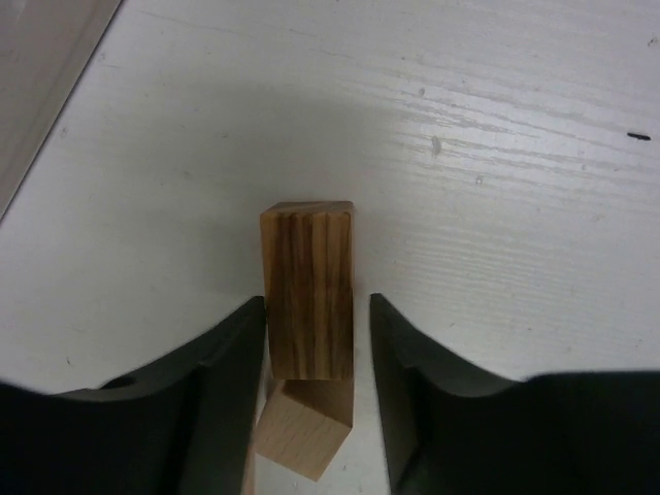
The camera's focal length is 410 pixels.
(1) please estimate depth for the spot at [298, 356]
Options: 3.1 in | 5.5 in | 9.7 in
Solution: 5.5 in
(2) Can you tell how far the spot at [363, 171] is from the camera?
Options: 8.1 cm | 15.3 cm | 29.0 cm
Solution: 15.3 cm
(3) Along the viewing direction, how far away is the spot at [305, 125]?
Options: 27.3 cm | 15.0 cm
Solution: 15.0 cm
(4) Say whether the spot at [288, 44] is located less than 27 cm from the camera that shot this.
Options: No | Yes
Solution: Yes
